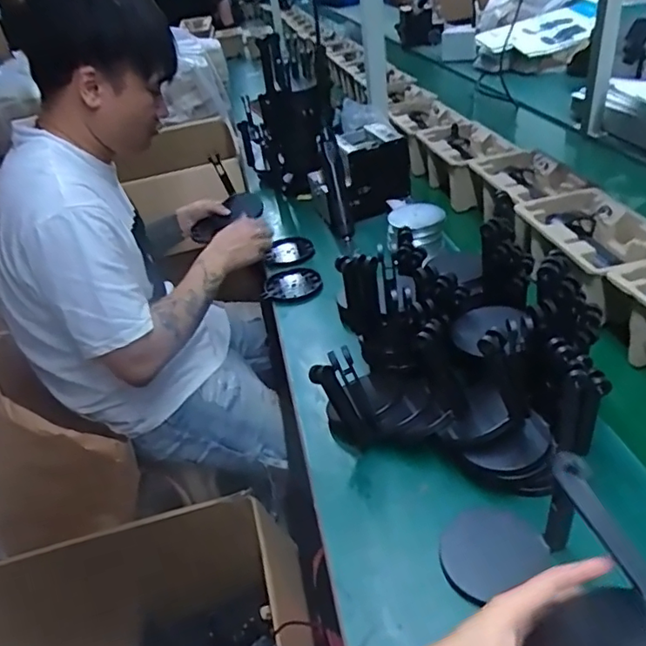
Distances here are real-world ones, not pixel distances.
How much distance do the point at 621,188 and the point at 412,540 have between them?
1281 millimetres

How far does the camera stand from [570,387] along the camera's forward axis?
53.0cm

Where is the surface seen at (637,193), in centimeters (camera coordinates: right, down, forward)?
(81.4, -33.4, 142.6)

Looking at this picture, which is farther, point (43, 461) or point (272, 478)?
point (272, 478)

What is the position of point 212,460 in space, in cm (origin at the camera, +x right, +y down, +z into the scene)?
(-21.1, 26.5, 105.5)

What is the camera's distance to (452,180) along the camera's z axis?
112.7 cm

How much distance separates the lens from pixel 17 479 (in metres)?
1.009

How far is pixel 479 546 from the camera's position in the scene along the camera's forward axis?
1.726 feet

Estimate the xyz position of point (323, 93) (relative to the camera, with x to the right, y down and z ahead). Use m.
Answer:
(0.001, -0.504, 1.229)

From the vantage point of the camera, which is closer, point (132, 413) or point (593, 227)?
point (593, 227)

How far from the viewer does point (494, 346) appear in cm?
52.8

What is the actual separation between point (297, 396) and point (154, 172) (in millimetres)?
794

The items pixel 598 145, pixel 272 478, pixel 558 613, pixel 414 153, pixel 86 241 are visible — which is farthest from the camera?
pixel 598 145

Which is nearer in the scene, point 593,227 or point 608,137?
point 593,227

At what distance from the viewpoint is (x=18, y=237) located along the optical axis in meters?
0.761

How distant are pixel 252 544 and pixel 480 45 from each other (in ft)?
6.468

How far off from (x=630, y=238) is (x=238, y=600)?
35.94 inches

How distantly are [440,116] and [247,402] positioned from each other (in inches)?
34.83

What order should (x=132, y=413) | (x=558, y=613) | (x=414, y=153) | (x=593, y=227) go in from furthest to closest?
(x=414, y=153) > (x=132, y=413) > (x=593, y=227) > (x=558, y=613)

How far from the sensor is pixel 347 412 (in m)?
0.631

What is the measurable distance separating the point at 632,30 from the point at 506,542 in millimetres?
1665

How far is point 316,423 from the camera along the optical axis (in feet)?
2.324

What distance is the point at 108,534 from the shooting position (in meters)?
0.999
